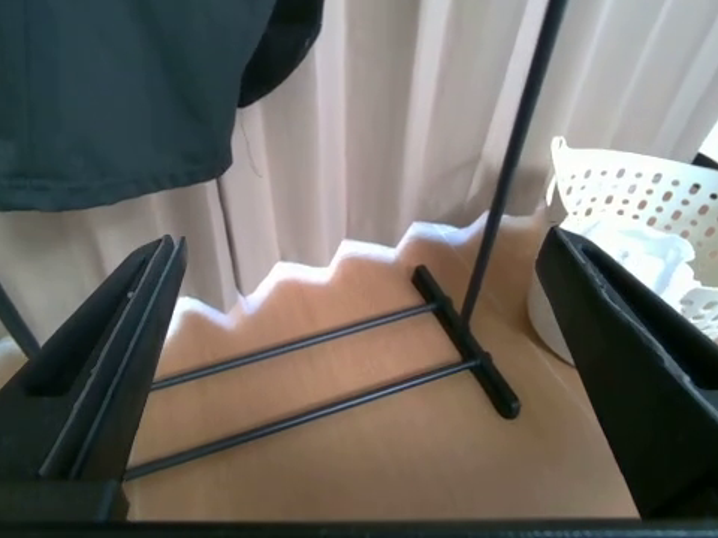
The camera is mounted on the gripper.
the point at (581, 57) distance from viewpoint - 108.5 cm
range to the point at (202, 356) - 102.8 cm
depth margin the point at (406, 380) over the point at (316, 511) - 18.9 cm
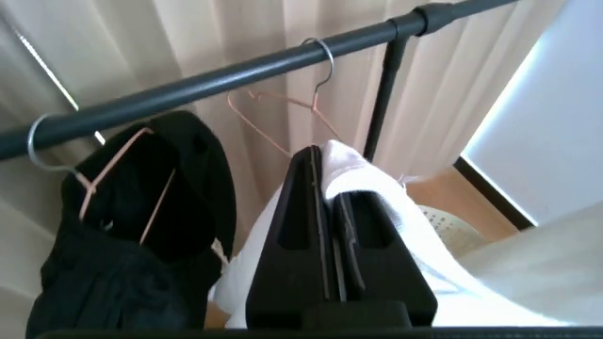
the point at (561, 143) distance from viewpoint - 123.8 cm
range to the point at (481, 205) - 165.5 cm
depth margin the point at (430, 121) over the point at (341, 115) - 28.0 cm
